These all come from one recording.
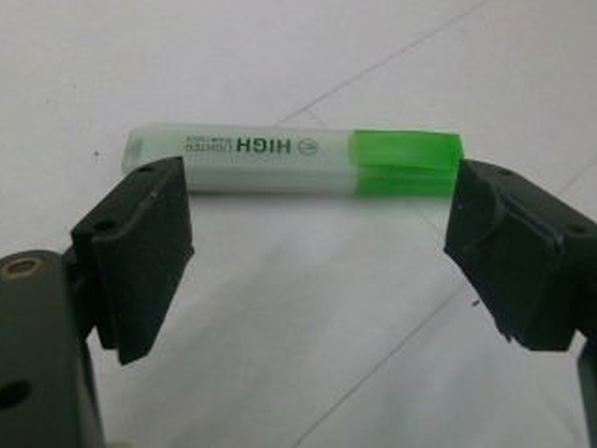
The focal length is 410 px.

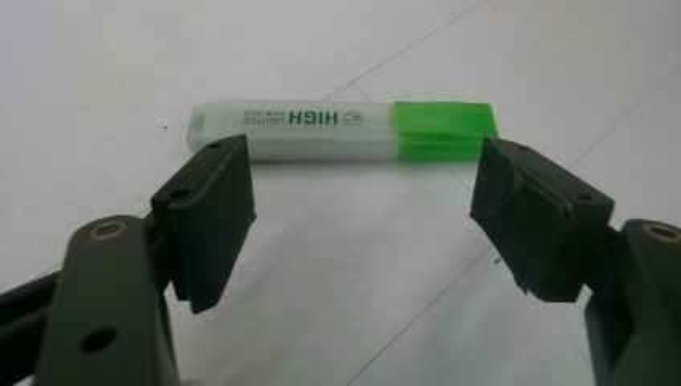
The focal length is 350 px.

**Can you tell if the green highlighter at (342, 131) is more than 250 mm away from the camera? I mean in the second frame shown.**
No

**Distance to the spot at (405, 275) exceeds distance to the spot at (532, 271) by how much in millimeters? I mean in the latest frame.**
37 mm

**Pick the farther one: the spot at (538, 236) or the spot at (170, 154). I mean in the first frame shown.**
The spot at (170, 154)

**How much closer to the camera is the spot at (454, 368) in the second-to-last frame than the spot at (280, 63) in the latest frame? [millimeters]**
48 mm

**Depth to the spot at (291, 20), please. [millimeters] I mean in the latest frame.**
185 mm

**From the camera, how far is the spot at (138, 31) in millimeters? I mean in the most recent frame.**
179 mm

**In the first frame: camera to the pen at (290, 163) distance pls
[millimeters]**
140 mm

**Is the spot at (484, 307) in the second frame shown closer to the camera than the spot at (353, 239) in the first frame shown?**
Yes

